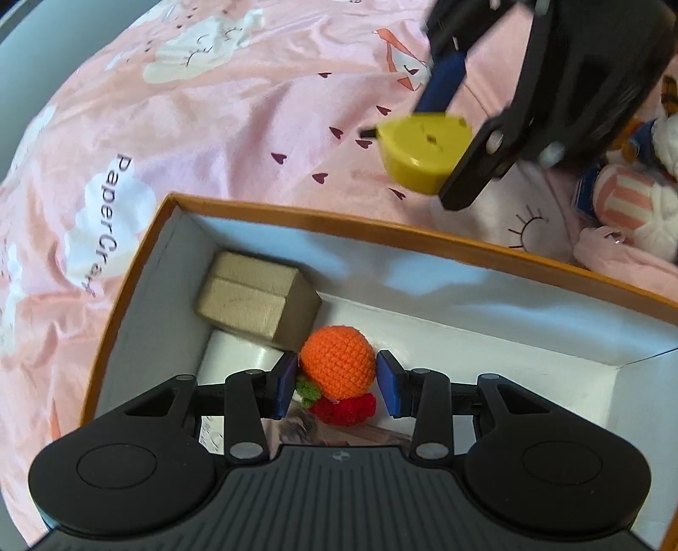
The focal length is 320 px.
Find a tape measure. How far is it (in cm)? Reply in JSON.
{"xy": [423, 153], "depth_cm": 15.4}
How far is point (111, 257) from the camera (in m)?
0.277
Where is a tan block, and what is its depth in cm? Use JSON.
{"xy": [256, 294], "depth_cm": 17.7}
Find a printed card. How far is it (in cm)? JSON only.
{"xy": [309, 432], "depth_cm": 17.6}
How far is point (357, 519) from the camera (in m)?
0.042
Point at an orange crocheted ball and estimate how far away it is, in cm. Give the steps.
Location: (337, 360)
Endpoints: (316, 382), (366, 340)
Span in pixels = √((366 − 316)² + (382 − 340)²) = 65 px
Physical span ≈ 3.0 cm
Distance from the camera = focal length × physical span ÷ span in pixels = 320 × 3.0 ÷ 65 = 14.8 cm
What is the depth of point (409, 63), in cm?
29.0
